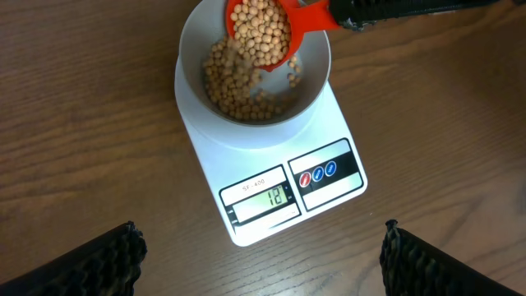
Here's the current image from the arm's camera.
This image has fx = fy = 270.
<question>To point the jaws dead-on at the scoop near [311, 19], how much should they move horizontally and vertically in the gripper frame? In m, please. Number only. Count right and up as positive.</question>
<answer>+0.031, +0.071</answer>
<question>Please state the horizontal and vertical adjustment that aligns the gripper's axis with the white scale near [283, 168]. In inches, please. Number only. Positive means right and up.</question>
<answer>+0.7, -2.4</answer>
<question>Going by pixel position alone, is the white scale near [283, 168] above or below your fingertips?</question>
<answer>above</answer>
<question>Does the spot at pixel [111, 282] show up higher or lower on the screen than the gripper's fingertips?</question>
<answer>lower</answer>
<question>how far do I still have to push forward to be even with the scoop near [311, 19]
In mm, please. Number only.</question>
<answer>125</answer>
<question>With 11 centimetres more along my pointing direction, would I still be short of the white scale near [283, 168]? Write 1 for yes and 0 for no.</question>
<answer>1</answer>
